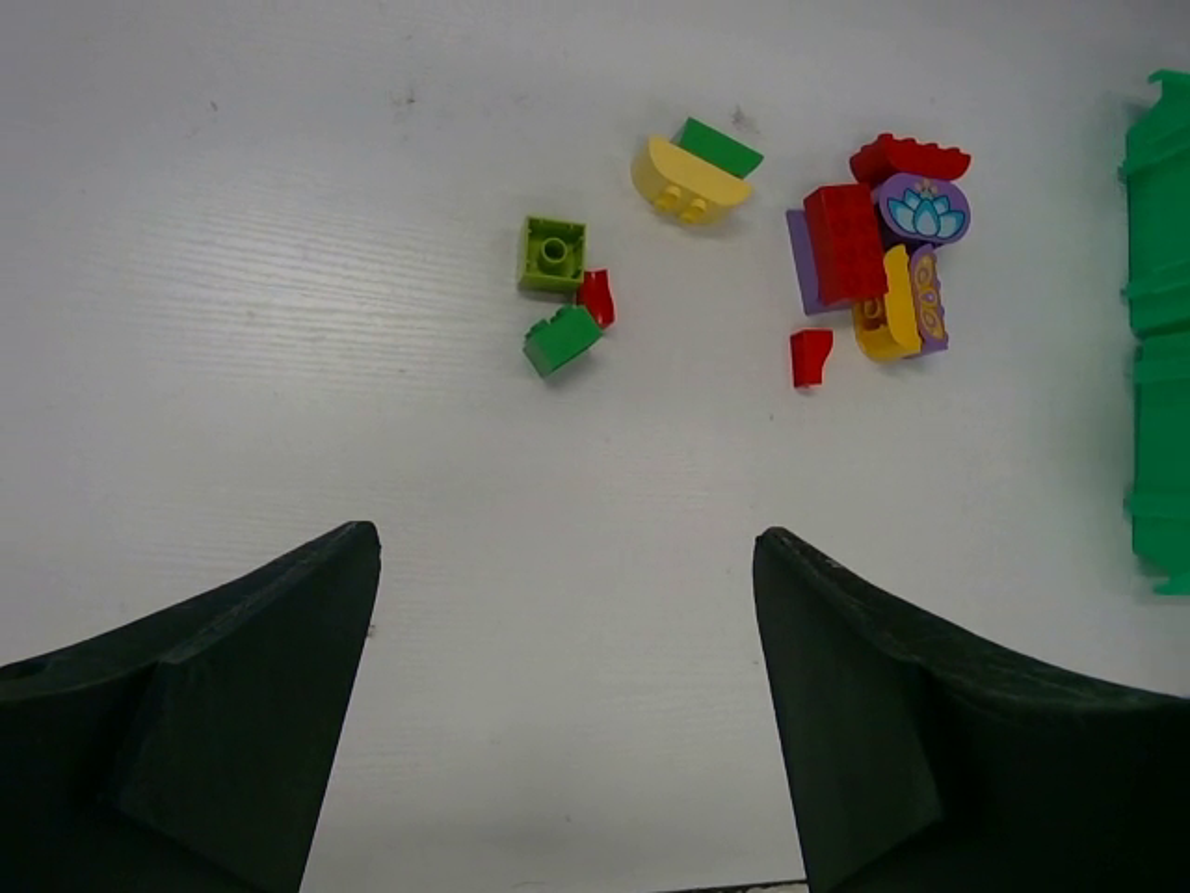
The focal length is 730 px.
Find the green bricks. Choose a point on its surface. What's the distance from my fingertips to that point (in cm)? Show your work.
Where the fingertips would meet: pixel (561, 540), depth ≈ 14.9 cm
Green bricks: pixel (556, 279), depth ≈ 36.7 cm
Ahead = object depth − fingertip depth = 36.7 − 14.9 = 21.8 cm
Right of the fingertips ≈ -1.0 cm
Down from the fingertips ≈ -10.6 cm
Straight-line distance = √(ahead² + right² + down²) = √(21.8² + (-1.0)² + (-10.6)²) = 24.3 cm
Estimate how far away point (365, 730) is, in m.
0.351
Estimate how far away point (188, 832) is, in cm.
8.0
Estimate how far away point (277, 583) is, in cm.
10.8
